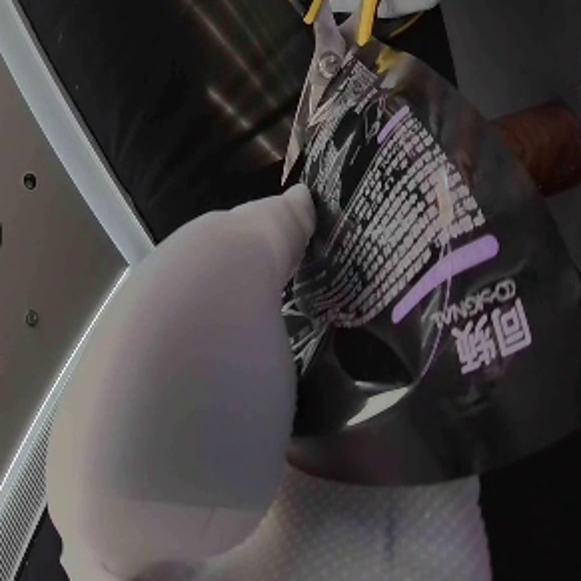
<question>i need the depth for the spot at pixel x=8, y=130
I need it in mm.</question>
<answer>About 693 mm from the camera.</answer>
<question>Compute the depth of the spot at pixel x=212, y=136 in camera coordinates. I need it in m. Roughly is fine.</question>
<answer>Somewhere near 1.11 m.</answer>
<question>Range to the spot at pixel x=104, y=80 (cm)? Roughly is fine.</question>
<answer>The spot at pixel x=104, y=80 sits about 92 cm away.</answer>
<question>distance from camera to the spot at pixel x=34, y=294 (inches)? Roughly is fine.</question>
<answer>I'd estimate 34 in.</answer>
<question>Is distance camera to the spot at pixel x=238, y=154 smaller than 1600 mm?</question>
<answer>Yep.</answer>
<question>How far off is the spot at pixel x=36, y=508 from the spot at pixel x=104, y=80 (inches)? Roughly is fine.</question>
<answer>About 64 in apart.</answer>
